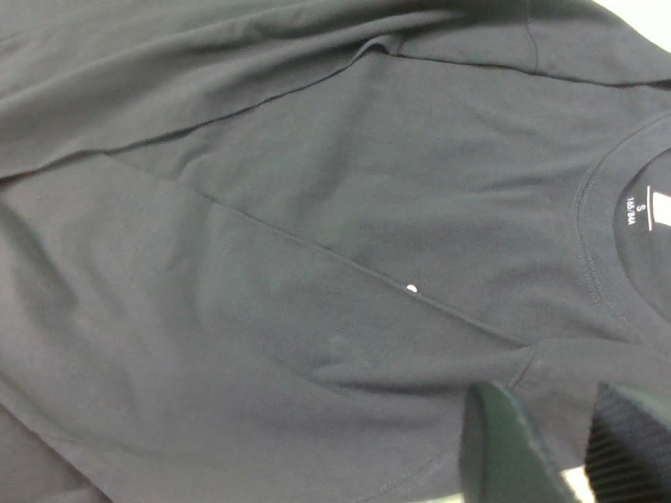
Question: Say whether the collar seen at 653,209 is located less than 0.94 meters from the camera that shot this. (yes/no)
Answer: yes

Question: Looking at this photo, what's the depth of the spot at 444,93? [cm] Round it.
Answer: approx. 43 centimeters

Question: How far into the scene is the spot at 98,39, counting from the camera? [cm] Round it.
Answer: approx. 44 centimeters

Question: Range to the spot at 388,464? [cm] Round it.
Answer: approx. 34 centimeters

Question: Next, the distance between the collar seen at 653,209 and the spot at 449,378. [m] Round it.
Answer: approx. 0.17 meters

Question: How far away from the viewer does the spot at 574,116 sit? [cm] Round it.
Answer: approx. 42 centimeters

